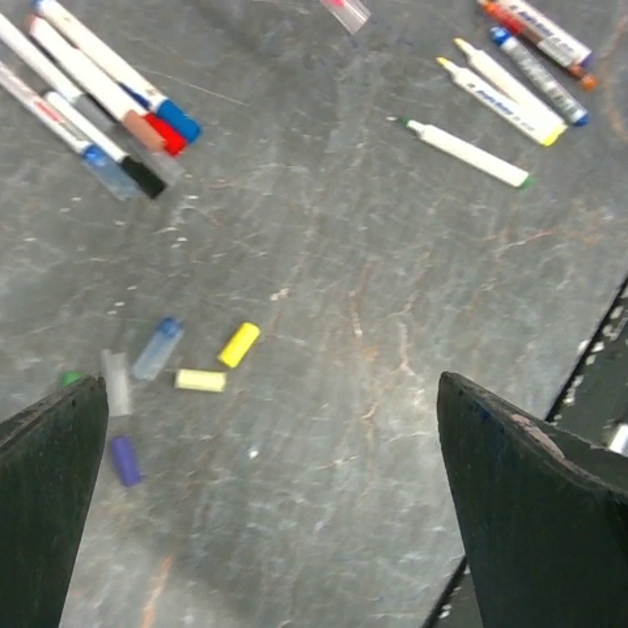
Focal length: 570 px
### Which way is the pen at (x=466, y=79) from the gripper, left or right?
right

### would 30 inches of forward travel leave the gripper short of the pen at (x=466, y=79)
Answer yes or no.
no

